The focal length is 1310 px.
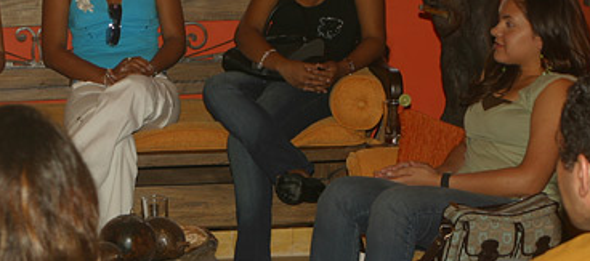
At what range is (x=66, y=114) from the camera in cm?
450

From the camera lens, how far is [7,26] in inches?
202

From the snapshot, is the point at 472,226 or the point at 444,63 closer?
the point at 472,226

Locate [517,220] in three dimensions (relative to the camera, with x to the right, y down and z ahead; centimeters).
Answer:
(52, 21, 310)

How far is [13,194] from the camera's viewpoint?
4.67 feet

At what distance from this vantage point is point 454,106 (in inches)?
179

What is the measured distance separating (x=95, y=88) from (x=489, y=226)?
6.06 ft

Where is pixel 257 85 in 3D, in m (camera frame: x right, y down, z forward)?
(-0.13, -0.16, 4.56)

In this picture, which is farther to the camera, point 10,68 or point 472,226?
point 10,68

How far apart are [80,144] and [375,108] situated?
993mm

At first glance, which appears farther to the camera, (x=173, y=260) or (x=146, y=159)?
(x=146, y=159)

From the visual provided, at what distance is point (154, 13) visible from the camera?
15.4 ft

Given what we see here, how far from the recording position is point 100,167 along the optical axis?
4310 millimetres

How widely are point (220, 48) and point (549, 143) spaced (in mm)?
2252

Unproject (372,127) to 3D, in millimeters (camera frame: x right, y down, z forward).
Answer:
(261, -11, 4444)

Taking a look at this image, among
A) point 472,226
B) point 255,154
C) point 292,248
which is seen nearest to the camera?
point 472,226

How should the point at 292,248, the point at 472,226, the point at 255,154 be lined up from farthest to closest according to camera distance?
the point at 292,248 → the point at 255,154 → the point at 472,226

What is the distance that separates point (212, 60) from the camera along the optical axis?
5.12m

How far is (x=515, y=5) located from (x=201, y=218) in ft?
5.69

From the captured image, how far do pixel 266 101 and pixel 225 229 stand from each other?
0.55 meters

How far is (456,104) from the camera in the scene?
4.55m

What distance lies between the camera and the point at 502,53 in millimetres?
3418

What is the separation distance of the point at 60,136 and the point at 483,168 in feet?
7.17
